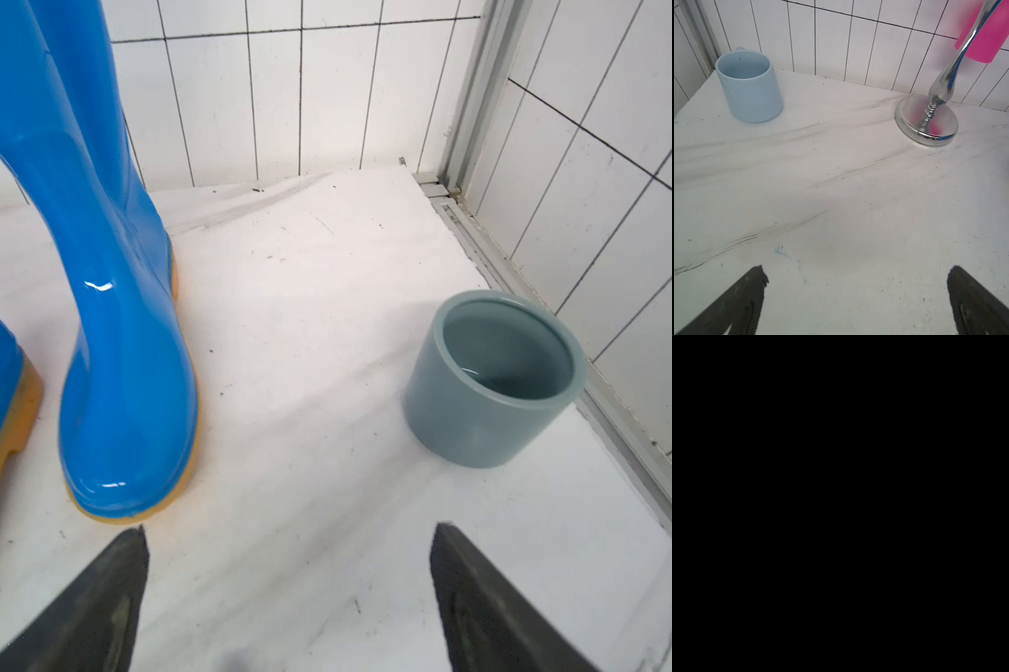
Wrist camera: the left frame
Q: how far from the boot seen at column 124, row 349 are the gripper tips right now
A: 15.3 centimeters
